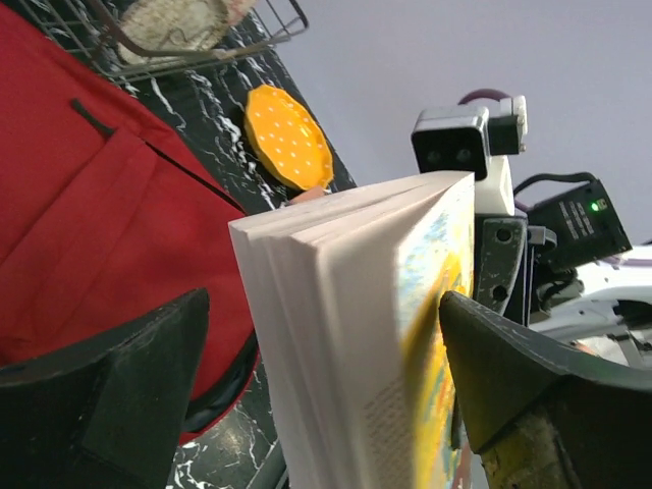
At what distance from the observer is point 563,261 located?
0.292 meters

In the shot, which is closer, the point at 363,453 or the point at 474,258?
the point at 363,453

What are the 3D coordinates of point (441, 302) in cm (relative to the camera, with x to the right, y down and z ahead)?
(4.2, 2.0, 14.7)

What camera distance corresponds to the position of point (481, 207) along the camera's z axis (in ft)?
0.812

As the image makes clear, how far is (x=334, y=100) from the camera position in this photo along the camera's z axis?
0.817 meters

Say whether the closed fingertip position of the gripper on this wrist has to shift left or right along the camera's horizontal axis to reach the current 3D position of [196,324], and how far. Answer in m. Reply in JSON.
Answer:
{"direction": "left", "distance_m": 0.042}

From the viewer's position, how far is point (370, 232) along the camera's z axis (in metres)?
0.108

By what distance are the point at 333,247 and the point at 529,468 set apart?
6.4 centimetres

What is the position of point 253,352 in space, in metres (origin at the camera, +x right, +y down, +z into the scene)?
(-0.076, 0.107, 0.406)

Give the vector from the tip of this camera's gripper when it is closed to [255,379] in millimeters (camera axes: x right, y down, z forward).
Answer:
(-80, 129, 300)

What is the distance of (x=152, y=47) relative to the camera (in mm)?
432

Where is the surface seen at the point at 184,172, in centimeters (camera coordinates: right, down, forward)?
(-15.8, -8.4, 43.8)

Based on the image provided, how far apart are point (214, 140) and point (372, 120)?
1.236ft

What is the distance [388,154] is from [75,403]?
2.643 feet

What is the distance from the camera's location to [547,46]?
650 mm

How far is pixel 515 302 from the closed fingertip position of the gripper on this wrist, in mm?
143

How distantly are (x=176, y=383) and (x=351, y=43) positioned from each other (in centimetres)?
78.0

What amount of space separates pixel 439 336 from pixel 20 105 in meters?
0.347

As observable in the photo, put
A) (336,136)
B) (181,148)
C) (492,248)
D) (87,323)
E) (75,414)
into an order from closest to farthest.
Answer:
(75,414)
(492,248)
(87,323)
(181,148)
(336,136)

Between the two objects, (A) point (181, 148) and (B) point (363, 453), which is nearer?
(B) point (363, 453)

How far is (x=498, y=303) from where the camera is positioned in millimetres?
223

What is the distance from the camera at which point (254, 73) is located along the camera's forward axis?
68.5 centimetres

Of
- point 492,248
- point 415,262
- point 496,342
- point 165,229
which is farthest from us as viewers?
point 165,229

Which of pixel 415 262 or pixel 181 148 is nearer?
pixel 415 262

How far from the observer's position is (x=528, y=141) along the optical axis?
0.721 metres

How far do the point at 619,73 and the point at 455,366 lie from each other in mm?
734

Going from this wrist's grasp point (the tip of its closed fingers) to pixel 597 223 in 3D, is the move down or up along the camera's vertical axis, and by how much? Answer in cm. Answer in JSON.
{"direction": "up", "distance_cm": 3.7}
